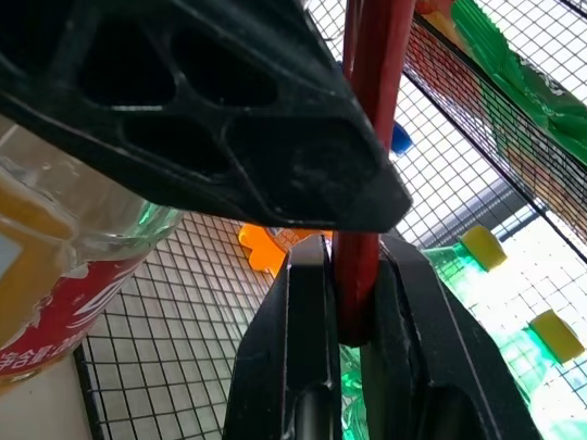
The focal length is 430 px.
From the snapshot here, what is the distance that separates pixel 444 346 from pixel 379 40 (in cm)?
4.5

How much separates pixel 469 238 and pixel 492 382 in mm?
233

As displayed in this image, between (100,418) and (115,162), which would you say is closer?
(115,162)

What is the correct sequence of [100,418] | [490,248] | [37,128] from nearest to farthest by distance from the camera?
1. [37,128]
2. [100,418]
3. [490,248]

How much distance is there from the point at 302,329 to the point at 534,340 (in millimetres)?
238

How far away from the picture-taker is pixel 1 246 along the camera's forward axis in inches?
3.00

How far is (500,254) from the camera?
0.262 m

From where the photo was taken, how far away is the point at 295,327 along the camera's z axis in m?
0.065

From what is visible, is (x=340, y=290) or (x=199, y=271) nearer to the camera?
(x=340, y=290)

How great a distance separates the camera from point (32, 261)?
0.080 meters

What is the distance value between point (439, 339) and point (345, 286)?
18mm

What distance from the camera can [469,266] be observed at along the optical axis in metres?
0.271

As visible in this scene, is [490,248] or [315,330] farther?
[490,248]

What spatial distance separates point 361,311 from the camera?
0.244 ft

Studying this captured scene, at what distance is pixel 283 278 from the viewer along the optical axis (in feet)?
0.251

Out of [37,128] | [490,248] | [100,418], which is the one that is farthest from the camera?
[490,248]

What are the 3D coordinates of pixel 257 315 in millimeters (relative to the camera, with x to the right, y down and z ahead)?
(-6, 16, 72)

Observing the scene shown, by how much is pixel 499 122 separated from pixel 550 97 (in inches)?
2.53

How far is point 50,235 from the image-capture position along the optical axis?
7.9 cm

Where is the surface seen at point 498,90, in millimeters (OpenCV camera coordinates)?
(107, -68, 220)

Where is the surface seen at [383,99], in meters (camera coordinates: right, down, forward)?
(0.013, -0.018, 0.063)

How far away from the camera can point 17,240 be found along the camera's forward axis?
0.077 m

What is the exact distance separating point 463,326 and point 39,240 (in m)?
0.075
